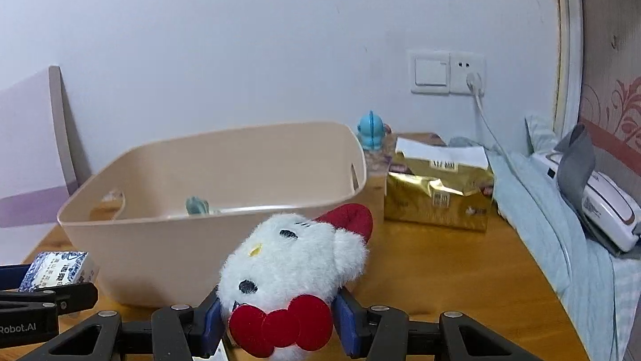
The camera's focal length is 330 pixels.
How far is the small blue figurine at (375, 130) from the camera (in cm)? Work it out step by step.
Actual size: about 5.3 cm
Opposite edges: (357, 130), (386, 130)
Apparent size = 386 - 357 = 29 px
Distance = focal length * actual size / apparent size = 330 * 5.3 / 29 = 60.3 cm
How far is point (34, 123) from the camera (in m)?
0.632
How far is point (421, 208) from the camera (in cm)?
37.1
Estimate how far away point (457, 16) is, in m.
0.514
